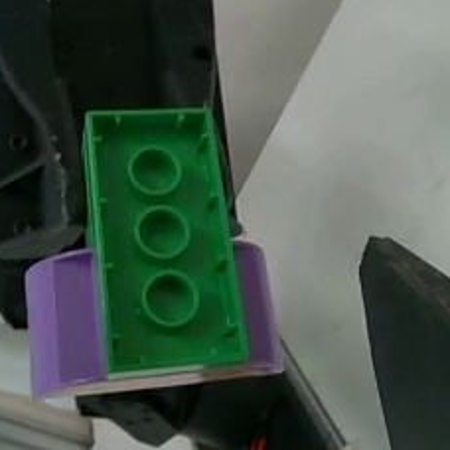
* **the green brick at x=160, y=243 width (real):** 32 millimeters.
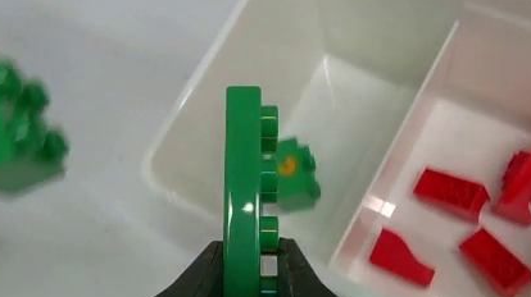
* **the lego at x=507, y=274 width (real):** 18 millimeters.
